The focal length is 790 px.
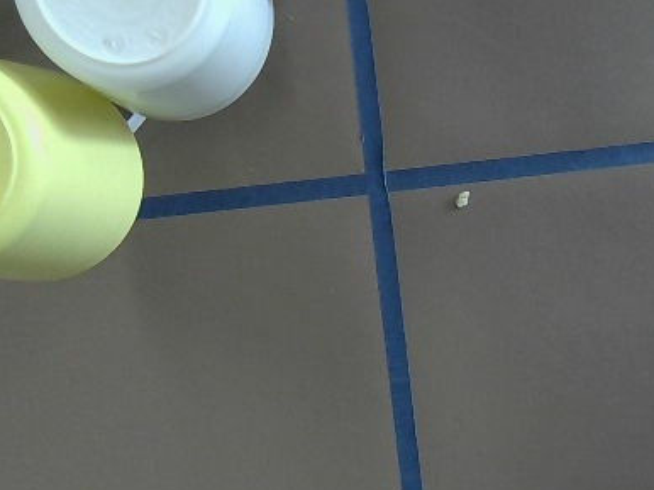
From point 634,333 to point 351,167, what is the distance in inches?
6.13

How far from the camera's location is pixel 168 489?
365 millimetres

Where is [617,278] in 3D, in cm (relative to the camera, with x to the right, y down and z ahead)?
(13.8, 1.6, 36.5)

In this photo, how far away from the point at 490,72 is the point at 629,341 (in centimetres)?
14.3

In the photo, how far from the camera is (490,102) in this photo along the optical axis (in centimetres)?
36.4

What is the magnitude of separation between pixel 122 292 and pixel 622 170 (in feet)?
0.782

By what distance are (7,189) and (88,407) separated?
0.598 ft

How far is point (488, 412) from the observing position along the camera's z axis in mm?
365

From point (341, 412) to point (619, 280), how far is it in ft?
0.477

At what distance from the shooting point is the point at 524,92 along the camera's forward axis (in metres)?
0.364

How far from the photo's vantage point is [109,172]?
0.254 m

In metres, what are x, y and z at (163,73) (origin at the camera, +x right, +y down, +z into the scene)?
(-0.043, -0.046, 0.216)

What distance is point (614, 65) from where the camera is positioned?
1.196 ft

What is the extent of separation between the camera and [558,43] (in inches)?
14.34

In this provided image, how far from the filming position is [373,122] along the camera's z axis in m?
0.364

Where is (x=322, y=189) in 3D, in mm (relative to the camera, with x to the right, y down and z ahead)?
(-2, -26, 364)

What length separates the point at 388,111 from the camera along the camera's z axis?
36.4 centimetres

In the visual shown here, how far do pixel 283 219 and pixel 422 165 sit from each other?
0.226ft
